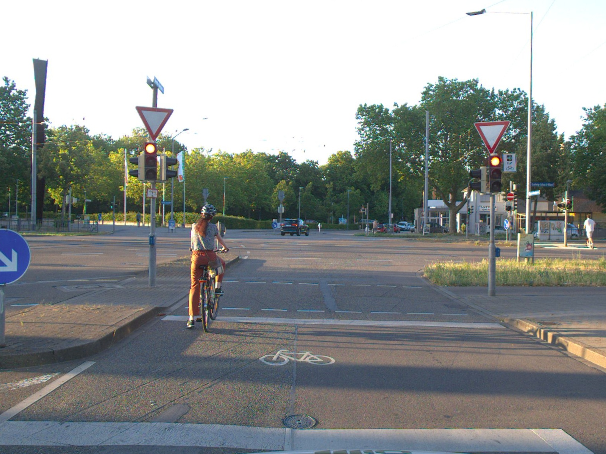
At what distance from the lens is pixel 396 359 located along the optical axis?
7249 millimetres

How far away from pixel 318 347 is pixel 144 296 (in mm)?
5822

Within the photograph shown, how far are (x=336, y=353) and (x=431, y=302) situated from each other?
19.0 ft

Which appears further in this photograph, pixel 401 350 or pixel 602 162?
pixel 602 162

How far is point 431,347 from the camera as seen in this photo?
7918mm

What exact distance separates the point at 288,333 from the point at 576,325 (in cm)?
439

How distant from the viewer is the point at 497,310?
464 inches

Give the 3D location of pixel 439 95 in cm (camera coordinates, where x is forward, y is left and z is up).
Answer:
(6267, -1413, 1297)

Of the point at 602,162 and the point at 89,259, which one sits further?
the point at 602,162

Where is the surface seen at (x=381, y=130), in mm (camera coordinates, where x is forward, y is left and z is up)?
(61069, -7889, 9256)

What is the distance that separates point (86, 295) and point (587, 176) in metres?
66.8

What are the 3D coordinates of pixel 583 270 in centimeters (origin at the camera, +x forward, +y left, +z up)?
(1949, -911, -135)

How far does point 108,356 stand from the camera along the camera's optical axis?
7.19 meters

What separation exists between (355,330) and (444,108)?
56.1 metres

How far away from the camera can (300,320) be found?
10066 mm

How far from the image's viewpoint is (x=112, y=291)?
1342 cm

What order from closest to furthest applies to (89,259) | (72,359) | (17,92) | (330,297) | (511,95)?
(72,359) → (330,297) → (89,259) → (511,95) → (17,92)

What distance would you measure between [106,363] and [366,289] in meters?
8.86

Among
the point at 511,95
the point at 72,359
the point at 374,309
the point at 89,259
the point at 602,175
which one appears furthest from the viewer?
the point at 511,95

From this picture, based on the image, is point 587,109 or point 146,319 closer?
point 146,319

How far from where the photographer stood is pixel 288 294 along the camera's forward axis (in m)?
13.6

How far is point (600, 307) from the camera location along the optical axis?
11.3 m

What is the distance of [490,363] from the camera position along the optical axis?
7126 millimetres
